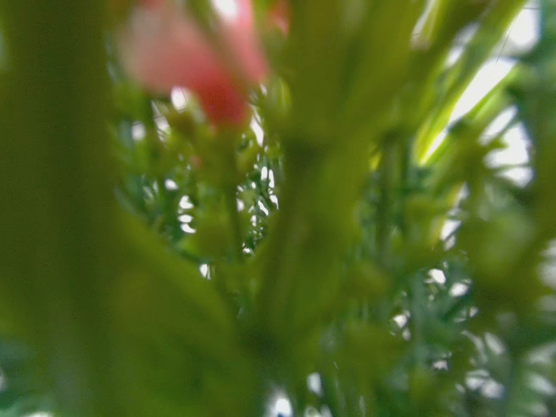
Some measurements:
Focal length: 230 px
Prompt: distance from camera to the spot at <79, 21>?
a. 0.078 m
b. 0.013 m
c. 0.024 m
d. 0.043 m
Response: d

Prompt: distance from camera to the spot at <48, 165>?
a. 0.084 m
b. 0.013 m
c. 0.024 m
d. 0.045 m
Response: d

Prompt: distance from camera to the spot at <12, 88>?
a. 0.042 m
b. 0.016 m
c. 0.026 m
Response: a

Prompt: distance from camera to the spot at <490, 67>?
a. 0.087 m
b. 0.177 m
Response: a

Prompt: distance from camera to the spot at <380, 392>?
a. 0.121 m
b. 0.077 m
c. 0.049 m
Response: b

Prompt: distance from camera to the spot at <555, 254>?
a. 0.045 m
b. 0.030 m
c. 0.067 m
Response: c

